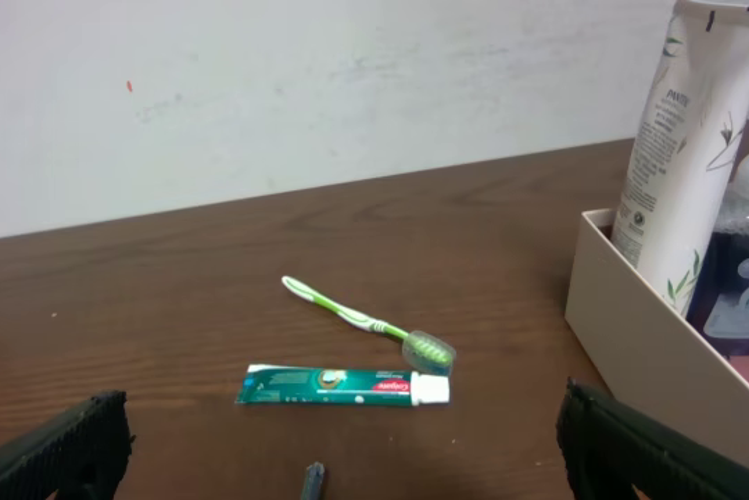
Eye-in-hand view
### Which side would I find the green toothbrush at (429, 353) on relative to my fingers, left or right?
Should be right.

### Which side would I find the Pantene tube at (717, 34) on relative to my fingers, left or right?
Should be right.

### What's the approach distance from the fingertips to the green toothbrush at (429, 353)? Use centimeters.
Estimated 17 centimeters.

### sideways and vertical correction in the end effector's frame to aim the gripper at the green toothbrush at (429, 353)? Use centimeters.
Shift 6 centimeters to the right and 13 centimeters down.

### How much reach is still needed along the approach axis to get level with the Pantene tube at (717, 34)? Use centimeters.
15 centimeters more.

